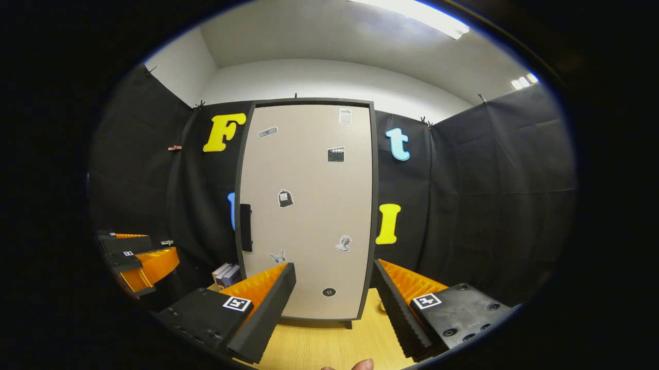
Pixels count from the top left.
| lens-to-surface at (405, 144) distance | 102.0 cm |
| lens-to-surface at (427, 143) distance | 103.9 cm |
| lens-to-dark vertical handle at (245, 227) distance | 35.7 cm |
| lens-to-surface at (454, 108) distance | 127.0 cm |
| lens-to-surface at (221, 250) distance | 76.9 cm |
| lens-to-surface at (431, 191) distance | 100.1 cm |
| camera depth of the surface at (411, 102) | 120.5 cm |
| the surface at (318, 67) range from camera | 107.6 cm |
